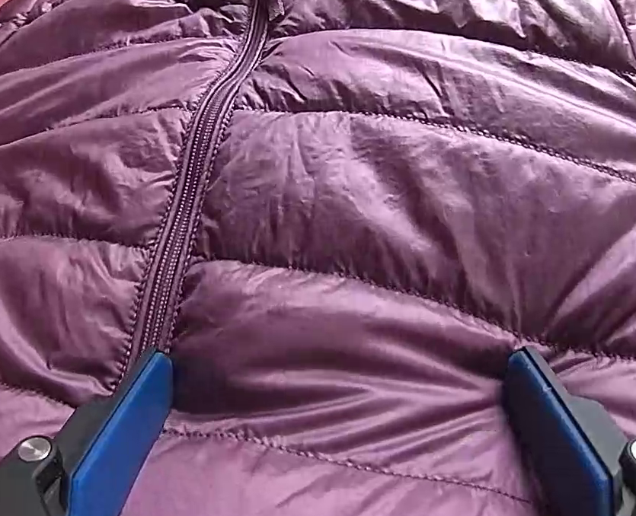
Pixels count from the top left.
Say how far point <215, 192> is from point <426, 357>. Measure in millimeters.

73 millimeters

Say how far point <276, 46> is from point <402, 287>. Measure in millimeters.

105 millimeters

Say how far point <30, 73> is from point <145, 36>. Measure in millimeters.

59 millimeters

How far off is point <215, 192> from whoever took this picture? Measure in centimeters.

13.1 centimeters

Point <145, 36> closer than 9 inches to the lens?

Yep

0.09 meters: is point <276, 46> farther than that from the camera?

Yep

